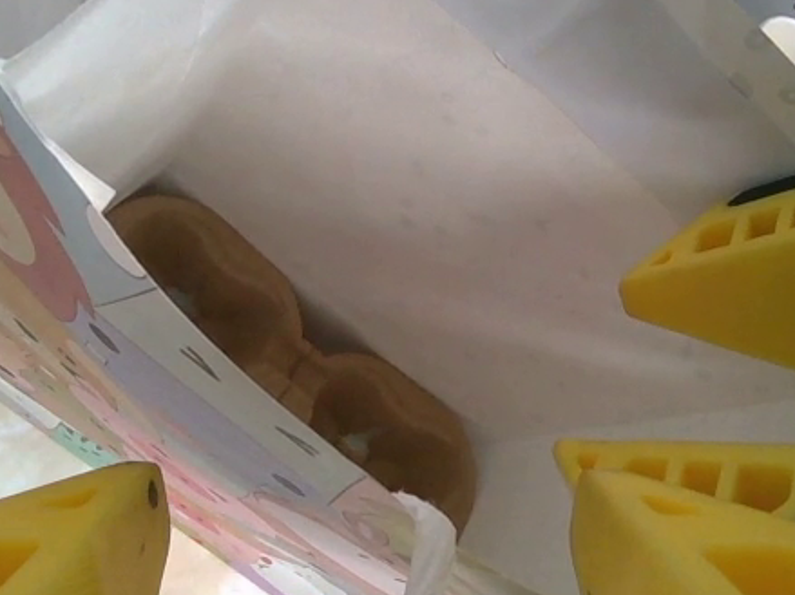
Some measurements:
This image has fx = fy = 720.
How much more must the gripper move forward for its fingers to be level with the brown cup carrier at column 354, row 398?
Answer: 0.205 m.
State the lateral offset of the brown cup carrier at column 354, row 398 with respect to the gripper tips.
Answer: 0.007 m to the left.
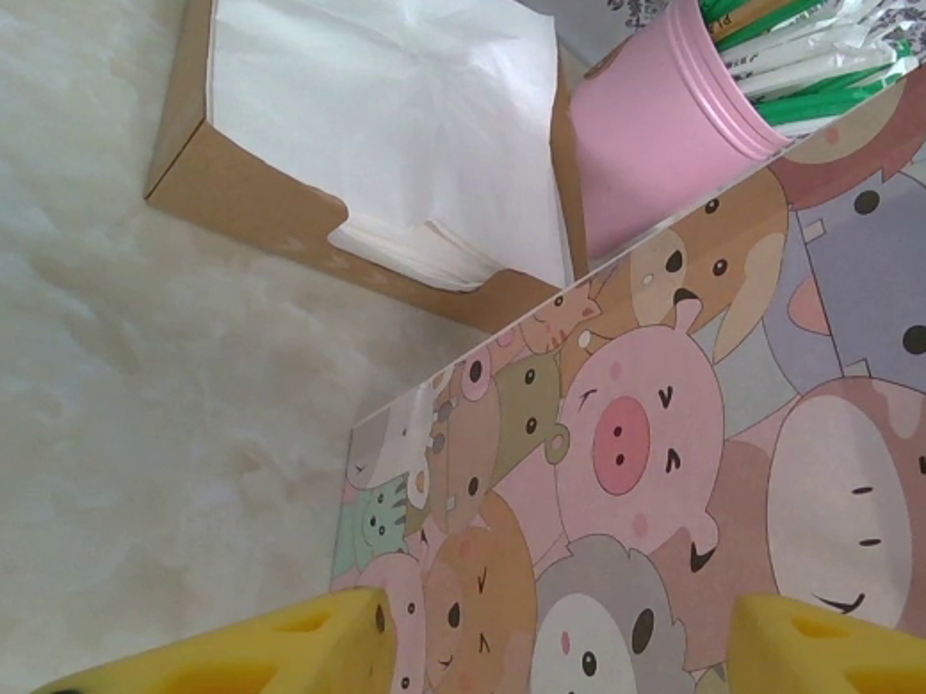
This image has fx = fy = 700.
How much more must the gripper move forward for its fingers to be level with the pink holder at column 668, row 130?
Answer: 0.353 m.
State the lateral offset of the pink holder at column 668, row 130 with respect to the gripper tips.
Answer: 0.061 m to the right.
